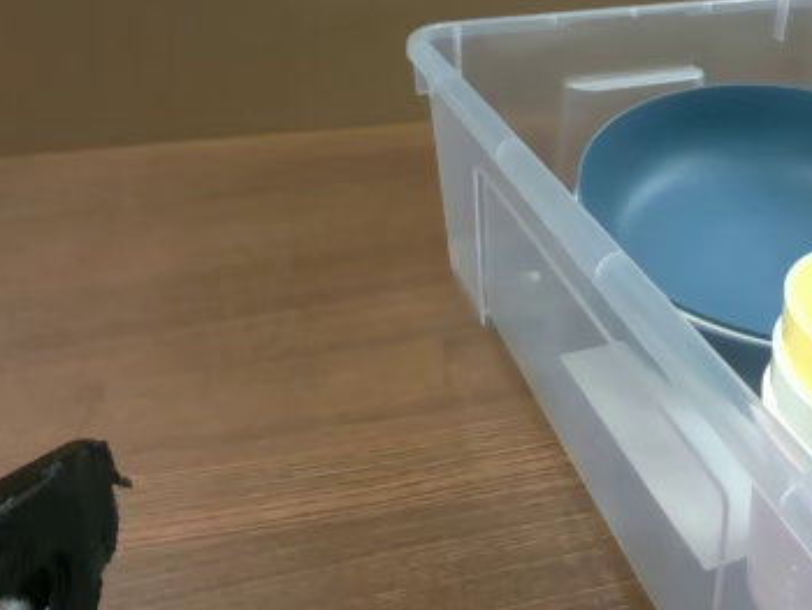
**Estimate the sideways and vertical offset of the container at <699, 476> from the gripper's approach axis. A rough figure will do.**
0.05 meters to the right; 0.07 meters down

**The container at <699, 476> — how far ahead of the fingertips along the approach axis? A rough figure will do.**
~0.07 meters

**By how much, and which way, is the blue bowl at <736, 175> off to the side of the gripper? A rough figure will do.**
0.14 meters to the right

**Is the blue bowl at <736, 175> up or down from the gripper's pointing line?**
down

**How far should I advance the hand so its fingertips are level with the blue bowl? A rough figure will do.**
~0.32 meters

